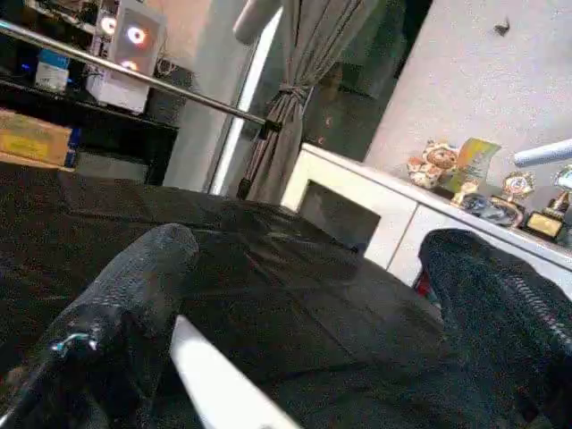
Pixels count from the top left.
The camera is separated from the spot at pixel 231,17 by 123.7cm.
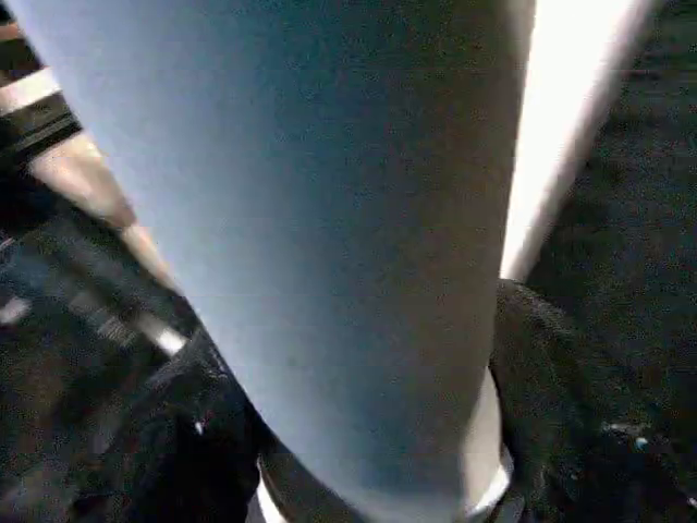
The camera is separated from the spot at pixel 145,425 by 6.4cm.
